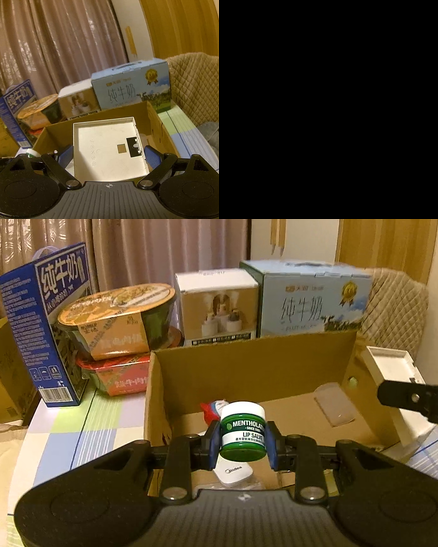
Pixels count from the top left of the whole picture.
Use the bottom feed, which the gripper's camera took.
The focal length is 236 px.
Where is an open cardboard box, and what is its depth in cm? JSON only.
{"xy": [256, 361], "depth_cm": 34.6}
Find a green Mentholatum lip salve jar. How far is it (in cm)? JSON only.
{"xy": [243, 432], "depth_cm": 13.2}
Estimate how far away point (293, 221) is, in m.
0.713
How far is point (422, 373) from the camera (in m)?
0.790
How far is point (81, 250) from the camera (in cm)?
36.5
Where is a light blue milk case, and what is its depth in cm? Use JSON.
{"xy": [313, 301], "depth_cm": 42.2}
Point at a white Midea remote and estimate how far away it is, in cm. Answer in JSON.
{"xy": [235, 474], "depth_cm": 25.3}
